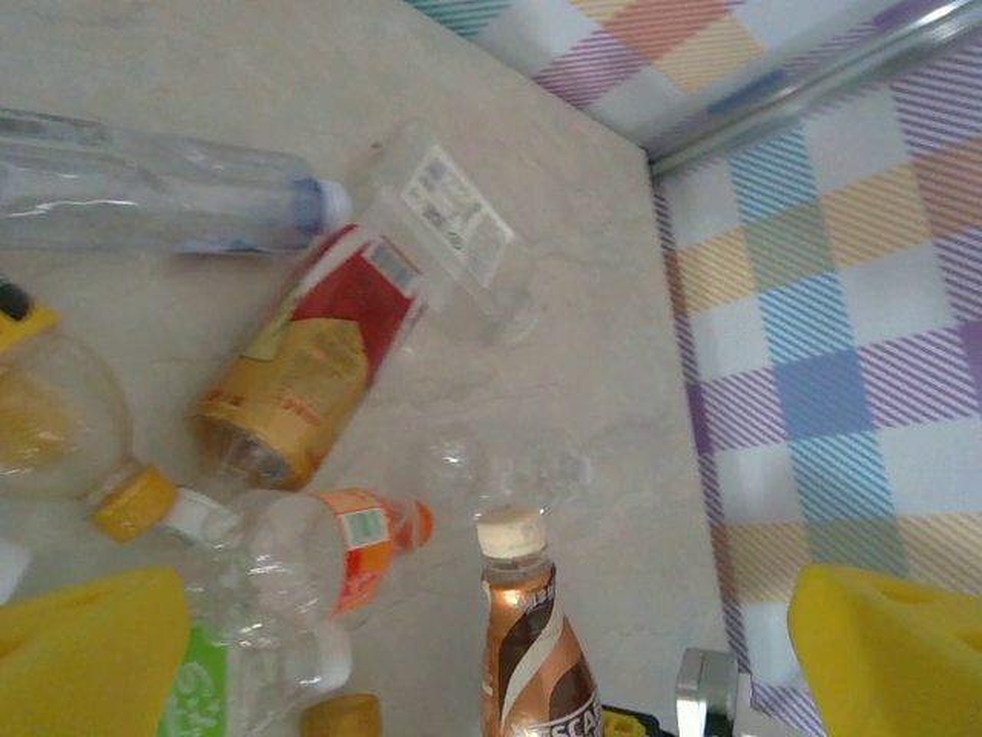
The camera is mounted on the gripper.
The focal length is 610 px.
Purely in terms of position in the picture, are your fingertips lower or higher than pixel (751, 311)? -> lower
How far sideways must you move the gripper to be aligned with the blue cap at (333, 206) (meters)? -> 0.084 m to the left
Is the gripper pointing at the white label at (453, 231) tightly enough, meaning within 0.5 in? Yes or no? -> no
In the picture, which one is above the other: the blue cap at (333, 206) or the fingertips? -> the blue cap at (333, 206)
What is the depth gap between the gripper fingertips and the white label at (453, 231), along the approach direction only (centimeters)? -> about 32.9 cm
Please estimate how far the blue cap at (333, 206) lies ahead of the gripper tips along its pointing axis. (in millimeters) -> about 280 mm
